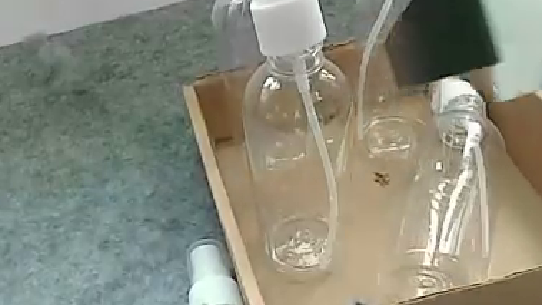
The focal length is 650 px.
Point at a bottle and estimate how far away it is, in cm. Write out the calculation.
Location: (296, 105)
Opposite edges: (245, 93), (351, 93)
Apparent span = 351 - 245 = 106 px
True span ≈ 3.8 cm
Distance = focal length × true span / apparent span = 650 × 3.8 / 106 = 23.3 cm
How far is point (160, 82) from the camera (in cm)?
38.7
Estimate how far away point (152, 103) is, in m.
0.375
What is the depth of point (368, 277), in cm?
27.7
